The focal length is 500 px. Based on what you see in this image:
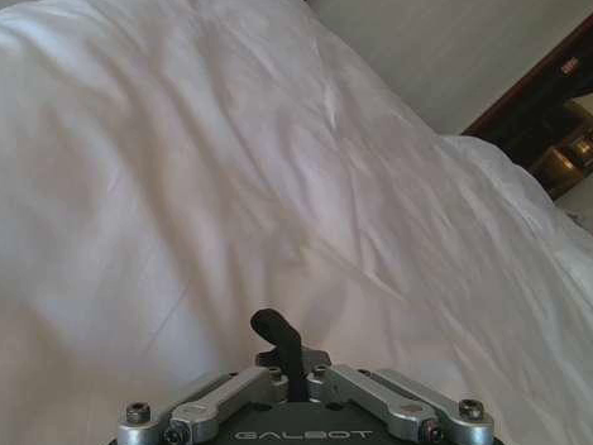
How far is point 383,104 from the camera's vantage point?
1.016m

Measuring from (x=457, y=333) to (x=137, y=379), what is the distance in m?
0.326

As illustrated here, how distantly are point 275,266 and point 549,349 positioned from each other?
1.645 feet

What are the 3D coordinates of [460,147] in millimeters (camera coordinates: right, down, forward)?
(561, -256, 1765)

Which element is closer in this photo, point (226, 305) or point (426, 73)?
point (226, 305)

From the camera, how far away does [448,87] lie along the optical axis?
11.818 feet

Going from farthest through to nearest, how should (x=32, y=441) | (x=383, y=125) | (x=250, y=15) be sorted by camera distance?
(x=383, y=125) → (x=250, y=15) → (x=32, y=441)

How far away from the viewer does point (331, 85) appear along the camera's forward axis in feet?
2.461

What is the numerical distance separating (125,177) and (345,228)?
0.665 ft

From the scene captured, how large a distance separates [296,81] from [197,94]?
291 mm

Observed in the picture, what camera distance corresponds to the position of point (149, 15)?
0.445 metres

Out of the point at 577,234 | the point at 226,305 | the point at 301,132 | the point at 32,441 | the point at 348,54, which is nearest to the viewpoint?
the point at 32,441

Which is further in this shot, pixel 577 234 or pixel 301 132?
pixel 577 234

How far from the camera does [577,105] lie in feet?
7.899

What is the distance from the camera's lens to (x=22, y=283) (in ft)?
0.538

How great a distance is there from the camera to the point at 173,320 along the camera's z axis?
0.670ft

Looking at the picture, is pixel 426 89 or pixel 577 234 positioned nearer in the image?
pixel 577 234

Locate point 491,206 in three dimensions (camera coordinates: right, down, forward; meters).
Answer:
(0.382, -0.030, 1.012)

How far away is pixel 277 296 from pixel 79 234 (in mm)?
115

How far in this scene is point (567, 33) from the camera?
3.455m

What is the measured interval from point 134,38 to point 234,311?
0.863 feet

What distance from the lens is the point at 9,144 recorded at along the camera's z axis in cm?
19.7

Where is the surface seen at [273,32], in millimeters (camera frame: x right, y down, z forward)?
(-36, -293, 782)
